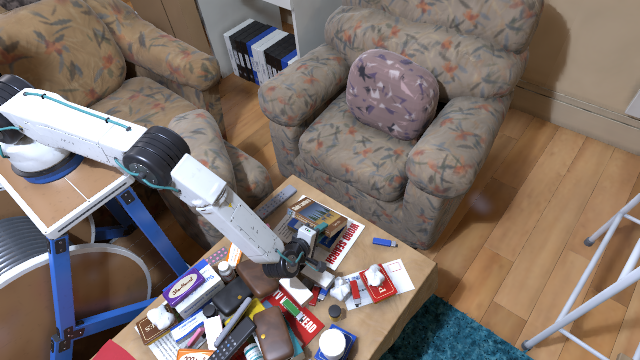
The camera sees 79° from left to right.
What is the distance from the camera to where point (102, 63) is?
1.842 metres

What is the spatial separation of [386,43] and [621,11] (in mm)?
1072

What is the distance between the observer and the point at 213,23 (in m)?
2.456

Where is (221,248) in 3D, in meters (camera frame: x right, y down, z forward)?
(-0.342, 0.238, 1.353)

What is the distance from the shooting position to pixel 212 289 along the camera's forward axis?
46.81 inches

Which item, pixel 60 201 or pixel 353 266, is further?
pixel 353 266

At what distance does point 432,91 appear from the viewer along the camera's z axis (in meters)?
1.394

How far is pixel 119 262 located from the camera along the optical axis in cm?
120.8

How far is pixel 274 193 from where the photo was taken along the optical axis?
1.493 metres

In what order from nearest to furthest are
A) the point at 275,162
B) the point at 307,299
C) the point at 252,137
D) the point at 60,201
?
the point at 60,201 < the point at 307,299 < the point at 275,162 < the point at 252,137

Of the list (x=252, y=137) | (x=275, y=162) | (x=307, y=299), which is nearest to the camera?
(x=307, y=299)

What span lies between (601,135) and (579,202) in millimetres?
478

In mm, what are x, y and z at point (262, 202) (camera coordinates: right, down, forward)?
(-217, 85, 1469)

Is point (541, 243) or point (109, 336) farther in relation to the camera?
point (541, 243)

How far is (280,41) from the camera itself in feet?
7.895

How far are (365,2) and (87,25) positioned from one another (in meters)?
1.235

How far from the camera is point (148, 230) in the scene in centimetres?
118.4

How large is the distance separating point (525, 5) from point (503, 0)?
7.5 centimetres

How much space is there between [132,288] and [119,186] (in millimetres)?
445

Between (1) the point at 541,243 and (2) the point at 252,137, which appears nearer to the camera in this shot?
(1) the point at 541,243

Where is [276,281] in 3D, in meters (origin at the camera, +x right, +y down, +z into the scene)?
(-0.137, 0.320, 1.226)

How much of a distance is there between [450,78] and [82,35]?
1.593 meters

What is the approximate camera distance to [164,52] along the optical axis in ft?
6.135
